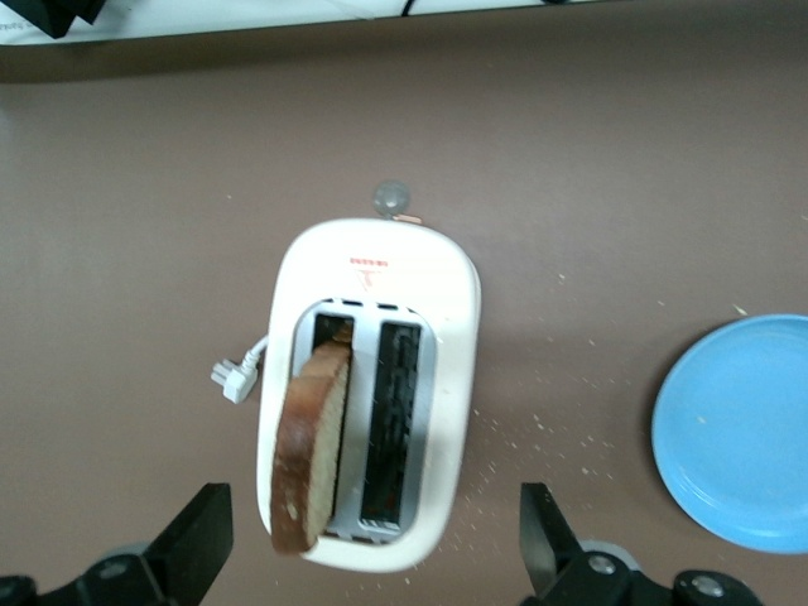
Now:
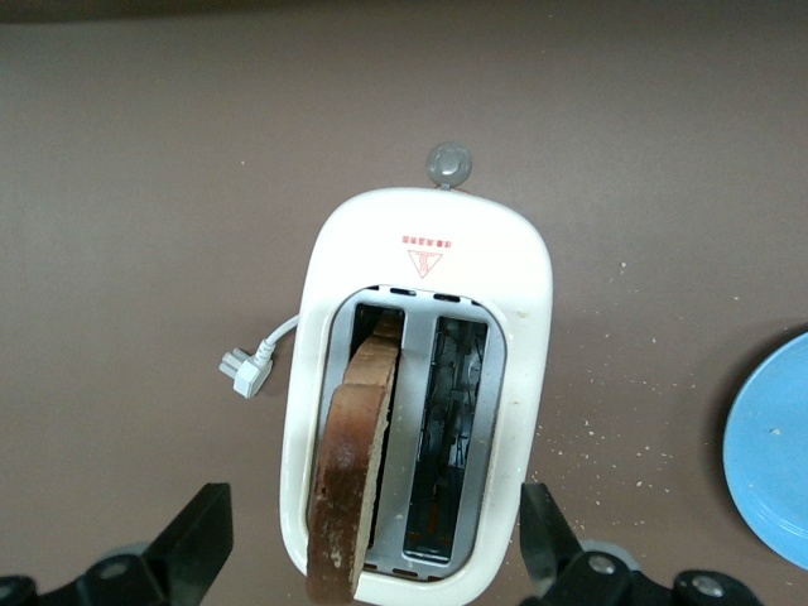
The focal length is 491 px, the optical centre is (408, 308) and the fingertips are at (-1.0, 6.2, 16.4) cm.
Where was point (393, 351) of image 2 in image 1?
[343, 351]
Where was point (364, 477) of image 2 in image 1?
[312, 446]
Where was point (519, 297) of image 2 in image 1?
[446, 305]
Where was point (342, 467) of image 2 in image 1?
[295, 439]
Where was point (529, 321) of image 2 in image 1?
[456, 325]
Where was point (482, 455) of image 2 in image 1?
[421, 436]
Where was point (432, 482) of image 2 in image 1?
[392, 469]
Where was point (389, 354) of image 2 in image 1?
[339, 353]
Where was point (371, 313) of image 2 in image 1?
[330, 322]
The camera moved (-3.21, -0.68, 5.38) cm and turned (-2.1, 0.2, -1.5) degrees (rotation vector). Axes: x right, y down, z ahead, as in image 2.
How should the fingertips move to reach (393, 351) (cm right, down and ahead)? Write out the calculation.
Same point in image 1: (343, 351)
Lens distortion: small
Without the rotation = (343, 351) rotated by (2.1, -0.2, 1.5) degrees = (341, 331)
Shift in x = 341 − 393 = -52 px
Pixels from centre = 341 − 408 = -67 px
Depth = (focal length × move right − pixels from centre × move ahead) ÷ shift = (491 × (-3.21) − (-67) × 5.38) ÷ (-52) = (-1576.11 − (-360.46)) ÷ (-52) = -1215.65 ÷ (-52) = 23.4 cm
Right of the camera = (x − centre x) × depth ÷ focal length = (393 − 408) × 23.4 ÷ 491 = -0.7 cm
Down from the camera = (y − centre y) × depth ÷ focal length = (351 − 308) × 23.4 ÷ 491 = 2.0 cm
Offset = (right, down, depth) − fingertips = (-0.7, 2.0, 23.4) − (-1.0, 6.2, 16.4) = (0.3, -4.2, 7.0) cm
Would the fingertips close on that exact spot? no
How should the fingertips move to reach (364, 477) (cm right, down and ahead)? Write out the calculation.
Same point in image 1: (312, 446)
Lens distortion: small
Without the rotation = (312, 446) rotated by (2.1, -0.2, 1.5) degrees = (308, 424)
Shift in x = 308 − 364 = -56 px
Pixels from centre = 308 − 408 = -100 px
Depth = (focal length × move right − pixels from centre × move ahead) ÷ shift = (491 × (-3.21) − (-100) × 5.38) ÷ (-56) = (-1576.11 − (-538)) ÷ (-56) = -1038.11 ÷ (-56) = 18.5 cm
Right of the camera = (x − centre x) × depth ÷ focal length = (364 − 408) × 18.5 ÷ 491 = -1.7 cm
Down from the camera = (y − centre y) × depth ÷ focal length = (477 − 308) × 18.5 ÷ 491 = 6.4 cm
Offset = (right, down, depth) − fingertips = (-1.7, 6.4, 18.5) − (-1.0, 6.2, 16.4) = (-0.7, 0.2, 2.1) cm
Would the fingertips close on that exact spot? no
